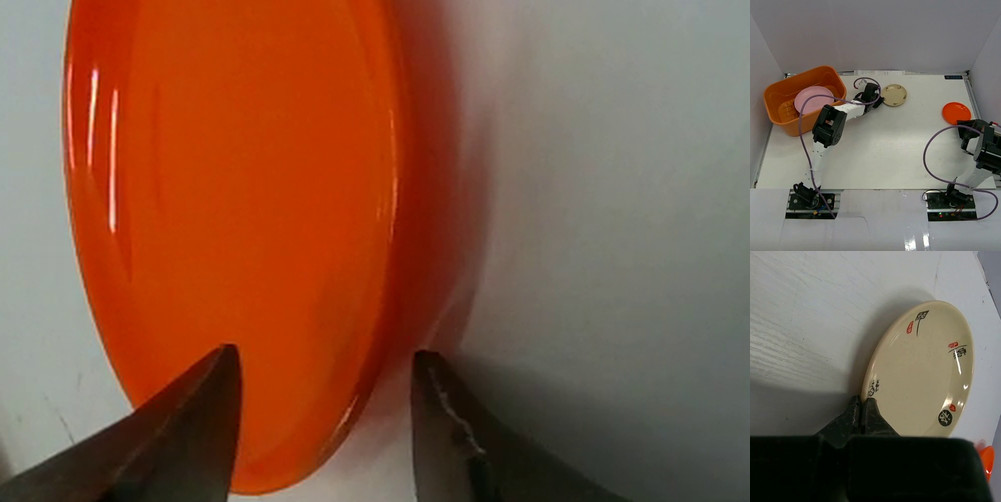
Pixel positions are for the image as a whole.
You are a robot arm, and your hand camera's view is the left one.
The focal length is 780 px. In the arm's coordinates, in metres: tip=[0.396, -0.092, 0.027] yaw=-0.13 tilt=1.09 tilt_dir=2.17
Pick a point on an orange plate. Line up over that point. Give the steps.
Orange plate: at (229, 132)
Where the gripper would land: (337, 369)
Offset right in the image ≈ -0.049 m
Offset up in the image ≈ 0.045 m
Image right, in the arm's axes = (cos(yaw), sin(yaw)) = (cos(-0.13), sin(-0.13)) = (0.992, -0.130)
Image up, in the arm's axes = (-sin(yaw), cos(yaw)) = (0.130, 0.992)
Move = offset right × image right + offset up × image up = -0.049 × (0.992, -0.130) + 0.045 × (0.130, 0.992) = (-0.043, 0.051) m
Target = tip + move = (0.396, -0.092) + (-0.043, 0.051) = (0.353, -0.041) m
Distance to move = √((-0.043)² + 0.051²) = 0.067 m
Lined up before the move (within 0.02 m)? 0.067 ≥ 0.02, so no
